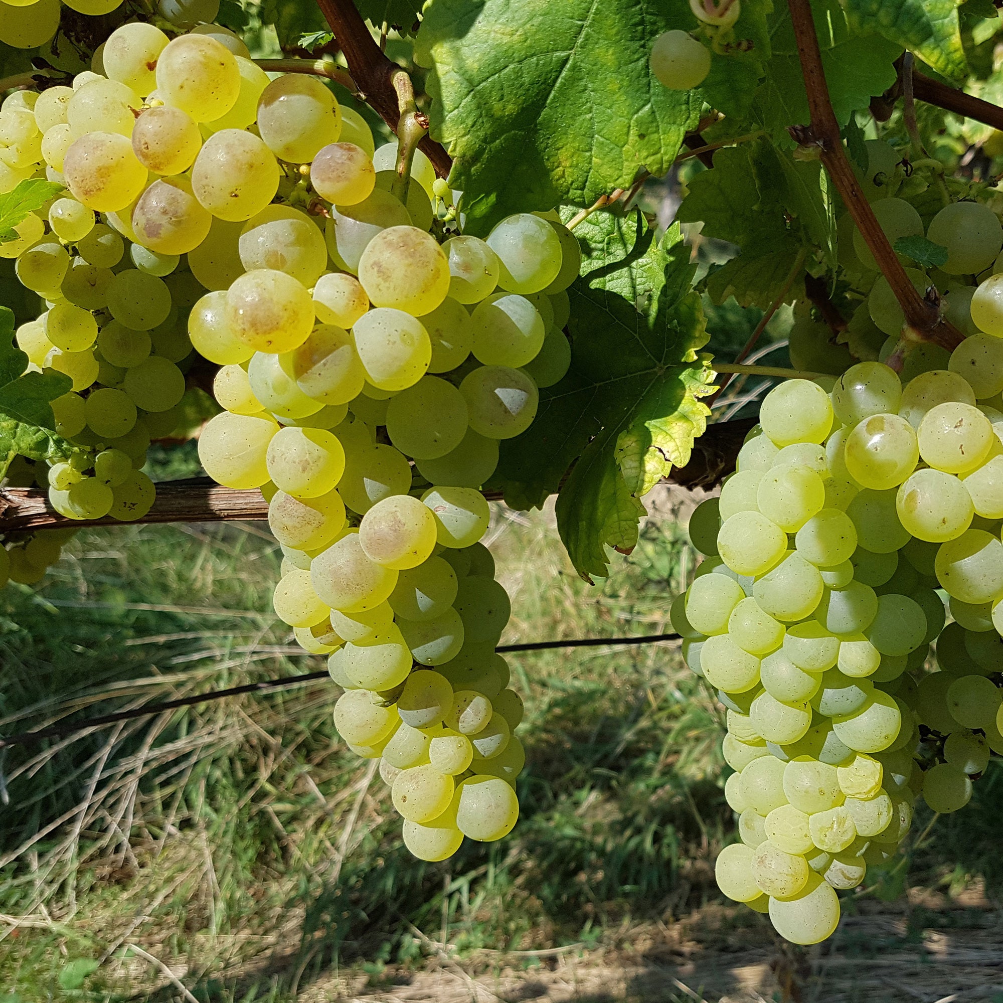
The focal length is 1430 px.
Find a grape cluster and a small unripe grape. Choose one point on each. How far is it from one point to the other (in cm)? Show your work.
Grape cluster: at (352, 399), depth ≈ 27.9 cm
Small unripe grape: at (679, 60), depth ≈ 26.7 cm
Gap in the image plane ≈ 8.8 cm
Depth gap = 27.9 − 26.7 = 1.2 cm
Straight-line distance = √(gap in the image plane² + depth gap²) = √(8.8² + 1.2²) = 8.9 cm
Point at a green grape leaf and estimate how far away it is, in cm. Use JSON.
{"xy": [615, 392], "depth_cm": 34.1}
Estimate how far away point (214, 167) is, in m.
0.261
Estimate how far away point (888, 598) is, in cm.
30.3
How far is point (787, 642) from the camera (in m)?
0.305
